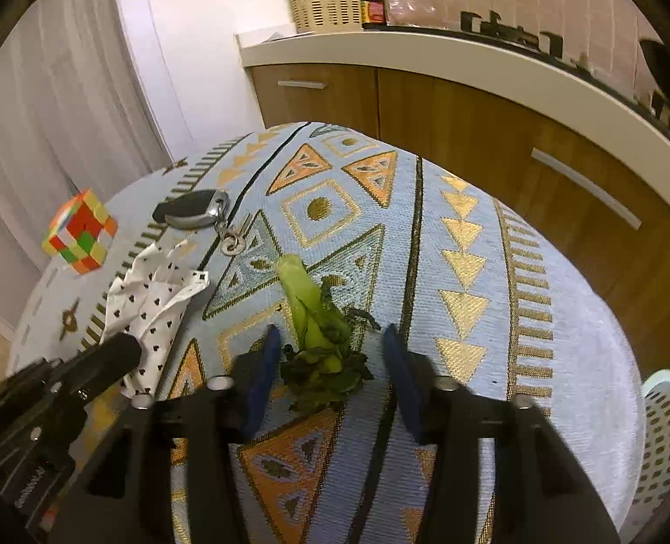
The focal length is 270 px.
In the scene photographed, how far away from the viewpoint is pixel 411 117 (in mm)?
305

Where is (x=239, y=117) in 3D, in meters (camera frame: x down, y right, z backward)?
(-0.386, -0.238, -0.564)

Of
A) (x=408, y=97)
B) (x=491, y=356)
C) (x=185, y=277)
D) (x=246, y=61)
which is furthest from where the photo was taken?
(x=246, y=61)

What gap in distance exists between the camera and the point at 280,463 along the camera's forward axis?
95mm

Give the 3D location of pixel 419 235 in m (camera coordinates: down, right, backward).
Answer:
(-0.022, 0.050, -0.154)

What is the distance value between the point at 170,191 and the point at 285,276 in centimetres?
17.3

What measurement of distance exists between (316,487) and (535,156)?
318 millimetres

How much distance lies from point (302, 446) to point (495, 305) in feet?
0.39

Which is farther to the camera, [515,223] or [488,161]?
[488,161]

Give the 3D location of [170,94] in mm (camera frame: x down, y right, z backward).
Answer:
(-383, -358, -405)

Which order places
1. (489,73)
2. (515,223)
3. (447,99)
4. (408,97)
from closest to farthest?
(515,223) → (489,73) → (447,99) → (408,97)

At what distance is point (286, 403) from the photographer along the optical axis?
111 millimetres

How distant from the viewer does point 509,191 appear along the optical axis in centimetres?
26.0

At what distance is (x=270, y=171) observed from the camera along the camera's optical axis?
0.21 metres

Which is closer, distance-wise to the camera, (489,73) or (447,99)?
(489,73)

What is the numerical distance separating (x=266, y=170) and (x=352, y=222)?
99 millimetres

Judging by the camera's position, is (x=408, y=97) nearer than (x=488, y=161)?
No

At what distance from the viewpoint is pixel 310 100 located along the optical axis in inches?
16.76

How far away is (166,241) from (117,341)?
11.3 centimetres

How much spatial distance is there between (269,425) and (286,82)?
54.6 centimetres

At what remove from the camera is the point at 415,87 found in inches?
10.37

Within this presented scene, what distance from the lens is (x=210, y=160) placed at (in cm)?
23.9

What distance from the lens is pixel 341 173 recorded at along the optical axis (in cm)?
19.8
